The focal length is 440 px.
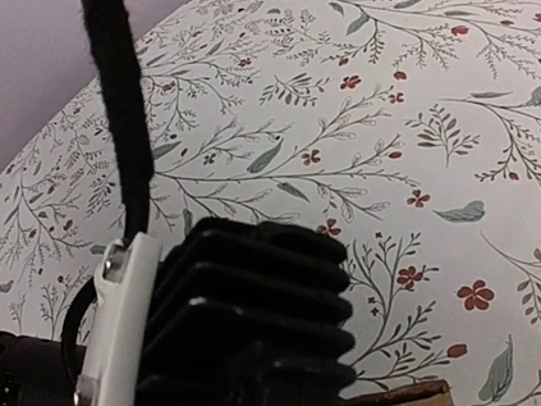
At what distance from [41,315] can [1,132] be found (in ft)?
1.207

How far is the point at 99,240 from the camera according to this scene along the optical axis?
13.26 inches

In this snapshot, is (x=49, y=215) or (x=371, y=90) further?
(x=49, y=215)

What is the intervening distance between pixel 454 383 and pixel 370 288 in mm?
67

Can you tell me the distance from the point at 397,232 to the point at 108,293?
7.35 inches

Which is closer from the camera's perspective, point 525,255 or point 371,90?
point 525,255

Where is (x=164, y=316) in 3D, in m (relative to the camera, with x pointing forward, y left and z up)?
(0.061, 0.016, -0.016)

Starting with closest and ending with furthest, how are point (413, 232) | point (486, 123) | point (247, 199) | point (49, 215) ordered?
point (413, 232)
point (486, 123)
point (247, 199)
point (49, 215)

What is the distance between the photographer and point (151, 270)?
7.1 centimetres

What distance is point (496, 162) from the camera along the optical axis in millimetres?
231

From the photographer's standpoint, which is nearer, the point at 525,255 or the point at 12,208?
the point at 525,255

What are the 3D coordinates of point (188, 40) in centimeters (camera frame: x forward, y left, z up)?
(50.8, 10.2, 20.0)

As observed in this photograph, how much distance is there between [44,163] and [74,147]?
55mm

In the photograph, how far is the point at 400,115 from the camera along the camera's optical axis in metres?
0.284

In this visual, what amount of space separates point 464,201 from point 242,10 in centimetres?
38.9

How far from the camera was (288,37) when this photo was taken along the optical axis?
16.17 inches

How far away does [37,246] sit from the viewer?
373 mm

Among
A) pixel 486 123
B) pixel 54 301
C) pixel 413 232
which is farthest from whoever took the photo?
pixel 54 301

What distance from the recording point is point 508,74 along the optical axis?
0.878 feet

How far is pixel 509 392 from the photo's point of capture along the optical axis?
0.157 metres

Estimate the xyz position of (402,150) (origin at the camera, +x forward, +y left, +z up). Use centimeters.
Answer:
(26.5, -8.3, 3.4)

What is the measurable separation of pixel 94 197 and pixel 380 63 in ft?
0.897

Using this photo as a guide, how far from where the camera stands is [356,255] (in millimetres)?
233
